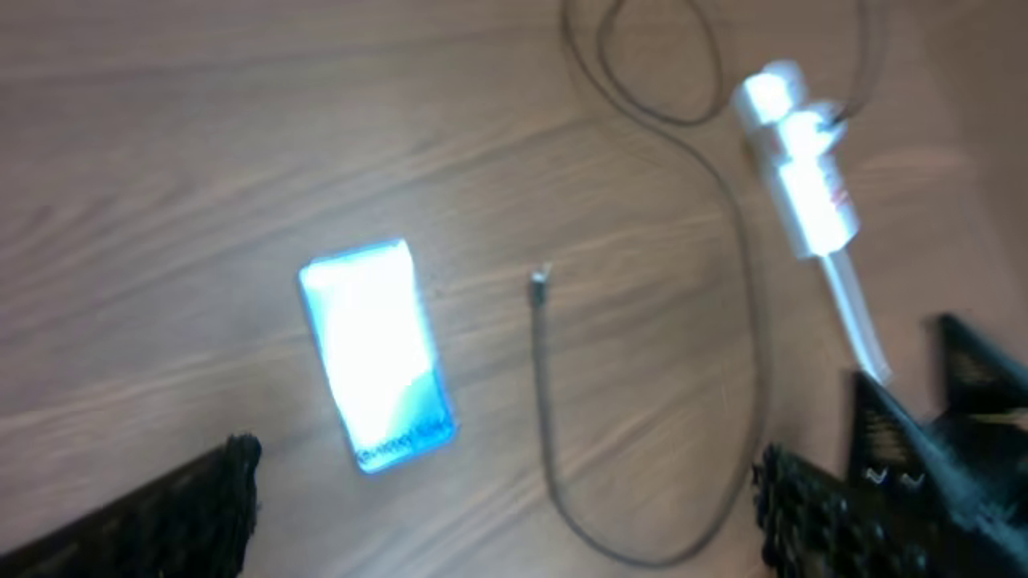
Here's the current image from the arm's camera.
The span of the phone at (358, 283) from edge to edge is eight centimetres.
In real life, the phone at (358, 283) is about sixteen centimetres long.
